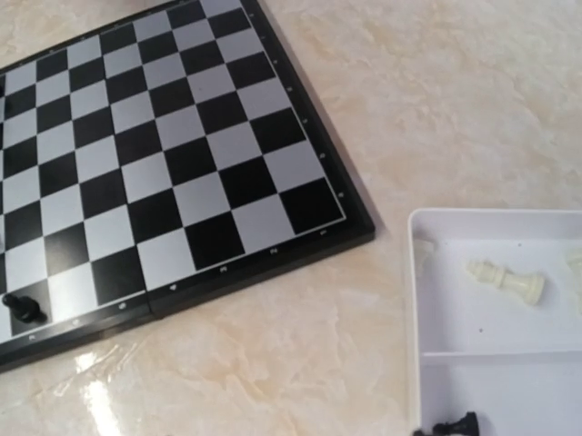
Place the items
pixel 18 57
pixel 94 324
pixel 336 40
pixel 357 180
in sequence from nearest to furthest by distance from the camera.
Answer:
pixel 94 324, pixel 357 180, pixel 336 40, pixel 18 57

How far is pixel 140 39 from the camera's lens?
0.375m

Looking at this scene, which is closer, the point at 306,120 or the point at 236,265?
the point at 236,265

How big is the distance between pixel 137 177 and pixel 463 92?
249 mm

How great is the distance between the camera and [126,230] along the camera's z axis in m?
0.290

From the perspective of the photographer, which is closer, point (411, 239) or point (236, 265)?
point (411, 239)

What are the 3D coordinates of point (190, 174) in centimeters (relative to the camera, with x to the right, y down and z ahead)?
(-6.4, -2.9, 30.4)

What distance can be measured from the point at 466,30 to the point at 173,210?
28.6cm

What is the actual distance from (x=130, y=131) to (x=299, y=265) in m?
0.160

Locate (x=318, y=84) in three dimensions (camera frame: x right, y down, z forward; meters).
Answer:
(0.025, -0.104, 0.352)

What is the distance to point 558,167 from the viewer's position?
30.0cm

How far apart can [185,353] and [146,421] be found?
45 millimetres

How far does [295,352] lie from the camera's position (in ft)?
0.858

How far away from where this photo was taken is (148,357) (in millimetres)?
267

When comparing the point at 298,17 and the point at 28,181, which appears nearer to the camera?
the point at 28,181

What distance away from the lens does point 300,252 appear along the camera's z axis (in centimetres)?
27.3

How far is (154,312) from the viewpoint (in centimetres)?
26.4

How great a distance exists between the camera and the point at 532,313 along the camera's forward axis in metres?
0.254

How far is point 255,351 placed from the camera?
26.4cm

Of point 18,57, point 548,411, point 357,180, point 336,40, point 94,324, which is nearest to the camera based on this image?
point 548,411

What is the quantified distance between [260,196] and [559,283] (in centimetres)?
19.5

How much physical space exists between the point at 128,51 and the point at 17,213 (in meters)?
0.164

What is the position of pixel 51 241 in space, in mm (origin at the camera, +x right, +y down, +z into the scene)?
(-158, 15, 292)
